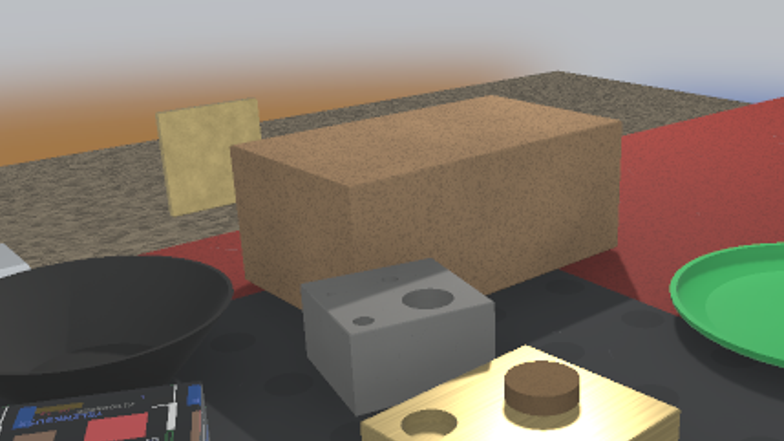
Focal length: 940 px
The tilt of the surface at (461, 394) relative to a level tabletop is 0°.
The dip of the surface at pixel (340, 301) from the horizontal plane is 1°.
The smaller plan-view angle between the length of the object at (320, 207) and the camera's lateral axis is 37°.
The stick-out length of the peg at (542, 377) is 8 mm.
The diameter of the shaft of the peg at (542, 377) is 28 mm.
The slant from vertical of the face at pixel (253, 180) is 0°.
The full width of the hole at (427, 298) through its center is 22 mm.
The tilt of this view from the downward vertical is 72°.
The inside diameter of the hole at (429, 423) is 20 mm.
